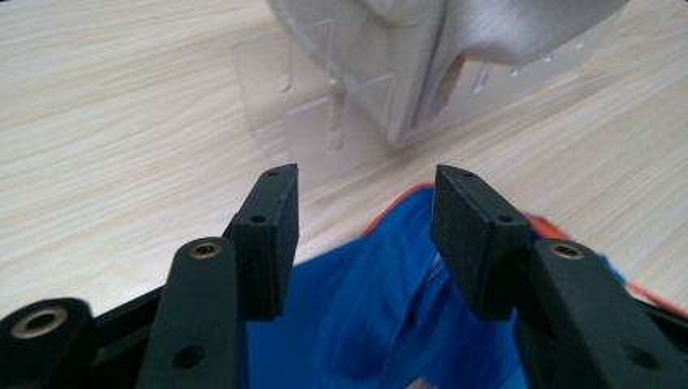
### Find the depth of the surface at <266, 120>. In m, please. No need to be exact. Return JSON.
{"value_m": 0.25}

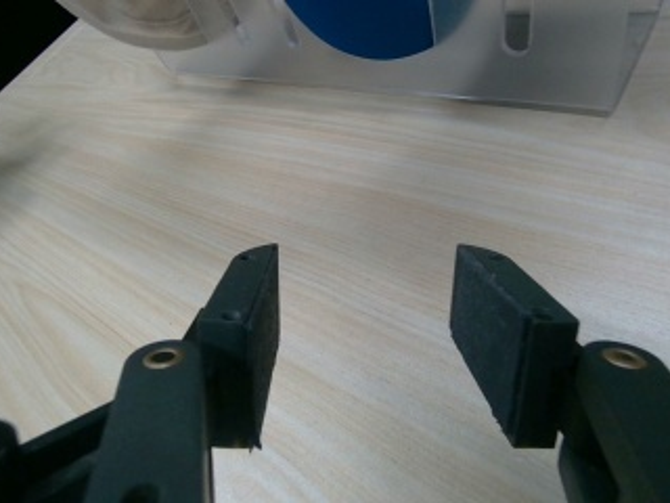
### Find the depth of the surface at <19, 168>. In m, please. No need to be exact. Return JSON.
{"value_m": 0.35}

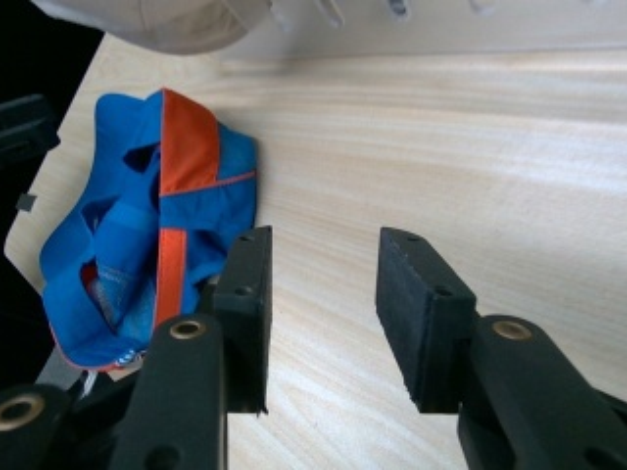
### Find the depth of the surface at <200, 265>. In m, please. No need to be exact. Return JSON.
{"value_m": 0.24}

